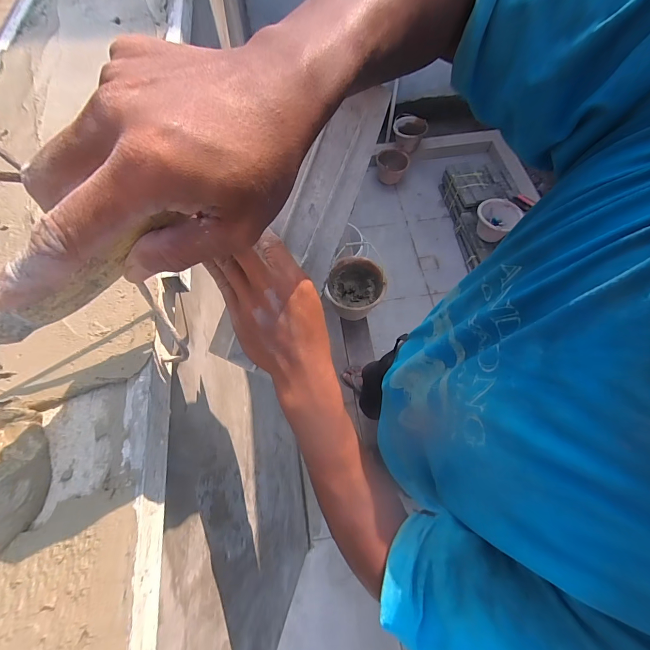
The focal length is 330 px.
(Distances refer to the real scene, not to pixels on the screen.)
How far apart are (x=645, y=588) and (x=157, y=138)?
28.3 centimetres

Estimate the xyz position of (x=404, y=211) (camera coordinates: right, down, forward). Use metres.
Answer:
(0.512, -0.734, 2.125)

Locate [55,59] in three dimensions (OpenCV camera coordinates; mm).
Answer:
(-324, -319, 395)

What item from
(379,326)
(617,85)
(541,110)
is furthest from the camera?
(379,326)

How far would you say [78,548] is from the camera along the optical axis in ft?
0.633

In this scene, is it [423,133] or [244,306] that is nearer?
[244,306]

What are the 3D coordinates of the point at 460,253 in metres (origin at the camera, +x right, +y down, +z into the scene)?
(0.829, -0.439, 2.006)

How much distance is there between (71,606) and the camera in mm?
181

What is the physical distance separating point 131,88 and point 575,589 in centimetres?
30.9

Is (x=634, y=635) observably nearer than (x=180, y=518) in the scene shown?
Yes

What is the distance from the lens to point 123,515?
199 millimetres

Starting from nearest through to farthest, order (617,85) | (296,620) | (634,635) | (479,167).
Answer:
(634,635)
(617,85)
(296,620)
(479,167)

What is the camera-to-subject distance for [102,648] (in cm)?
17.2

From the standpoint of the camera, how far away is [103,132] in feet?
0.413

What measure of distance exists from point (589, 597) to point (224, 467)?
38.8 cm

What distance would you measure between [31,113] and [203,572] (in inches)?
20.28

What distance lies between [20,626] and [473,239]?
2169 mm

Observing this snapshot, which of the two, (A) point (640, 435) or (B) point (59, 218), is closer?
(B) point (59, 218)

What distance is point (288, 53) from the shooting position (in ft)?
0.488

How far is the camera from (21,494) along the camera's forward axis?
0.198 meters

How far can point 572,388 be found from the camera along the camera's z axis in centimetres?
18.7

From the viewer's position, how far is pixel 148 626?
196 millimetres

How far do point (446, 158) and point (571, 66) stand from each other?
2.208 meters
